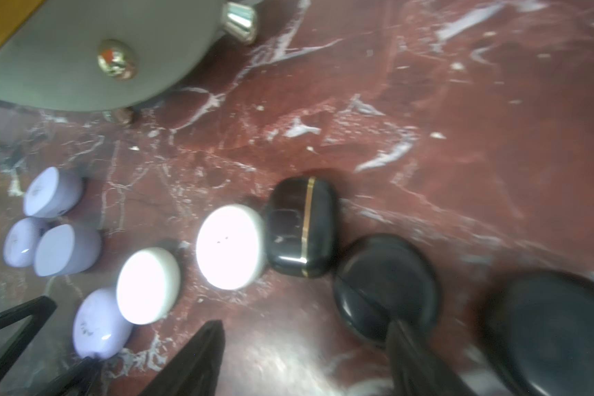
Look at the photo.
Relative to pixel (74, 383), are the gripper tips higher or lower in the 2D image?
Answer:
higher
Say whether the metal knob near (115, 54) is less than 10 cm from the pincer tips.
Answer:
no
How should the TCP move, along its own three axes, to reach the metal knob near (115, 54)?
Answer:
left by 12.6 cm / up by 10.0 cm / forward by 11.4 cm
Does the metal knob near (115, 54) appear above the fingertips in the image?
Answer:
yes
